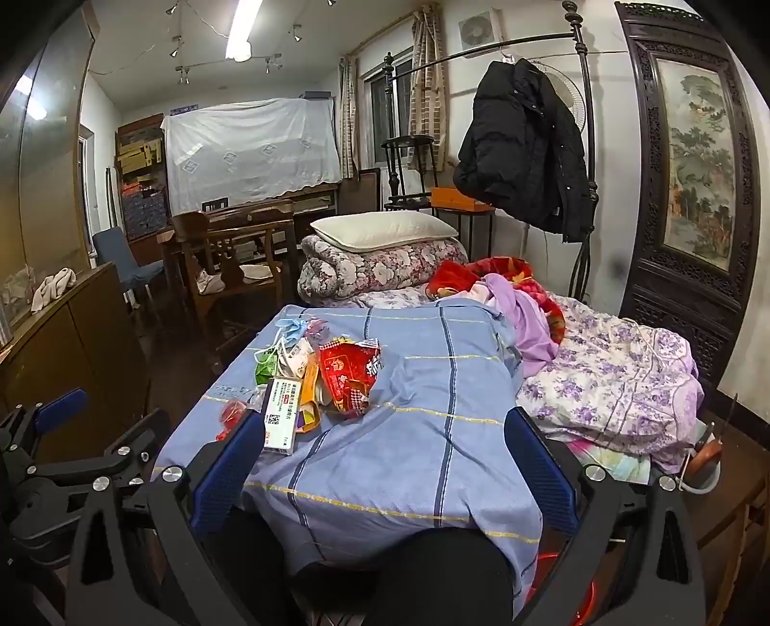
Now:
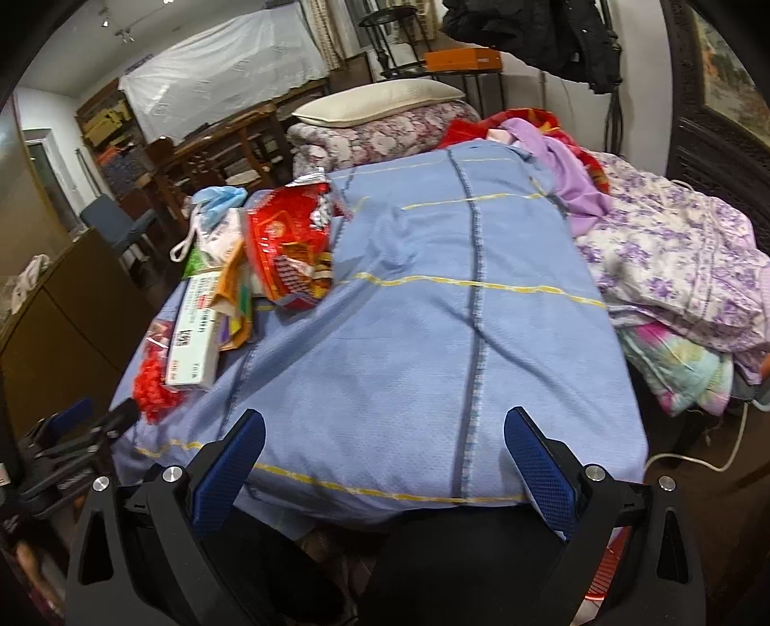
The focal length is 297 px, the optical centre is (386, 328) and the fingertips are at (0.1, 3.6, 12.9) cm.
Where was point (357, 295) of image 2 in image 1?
[383, 414]
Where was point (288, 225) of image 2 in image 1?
[346, 364]
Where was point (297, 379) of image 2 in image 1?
[347, 455]
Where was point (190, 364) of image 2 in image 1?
[280, 437]
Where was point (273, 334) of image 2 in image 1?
[335, 429]
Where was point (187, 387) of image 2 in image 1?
[275, 450]
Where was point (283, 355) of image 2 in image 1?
[341, 442]
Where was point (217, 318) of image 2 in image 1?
[297, 412]
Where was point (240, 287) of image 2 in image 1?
[314, 396]
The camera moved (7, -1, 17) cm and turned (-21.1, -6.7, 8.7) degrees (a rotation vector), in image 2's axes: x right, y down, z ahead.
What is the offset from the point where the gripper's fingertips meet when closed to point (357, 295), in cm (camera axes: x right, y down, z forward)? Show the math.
Same point in image 1: (383, 414)
Lens distortion: small
Without the rotation = (383, 414) rotated by (21.1, 6.7, -8.7) degrees = (422, 300)
Disparity in x = 422 - 357 = 65 px
Pixels from centre = 422 - 386 = 36 px
Depth = (focal length · move right - pixels from centre · move ahead) / disparity = (297 · 7 - 36 · 17) / 65 = (2079 - 612) / 65 = 1467 / 65 = 22.6 cm
Right of the camera = (x - centre x) · depth / focal length = (357 - 386) · 22.6 / 297 = -2.2 cm
Down from the camera = (y - centre y) · depth / focal length = (295 - 328) · 22.6 / 297 = -2.5 cm
From the fingertips = (right, down, depth) - fingertips = (-2.2, -2.5, 22.6) - (0.1, 3.6, 12.9) = (-2.3, -6.1, 9.7) cm
Would closing now pinch that exact spot? no
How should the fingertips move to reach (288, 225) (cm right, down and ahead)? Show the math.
Same point in image 1: (346, 364)
Lens distortion: too large to triangulate
Depth ≈ 21.7 cm
Right of the camera ≈ -7.9 cm
Down from the camera ≈ -8.2 cm
From the fingertips = (right, down, depth) - fingertips = (-7.9, -8.2, 21.7) - (0.1, 3.6, 12.9) = (-8.0, -11.8, 8.8) cm
Would closing now pinch that exact spot? no
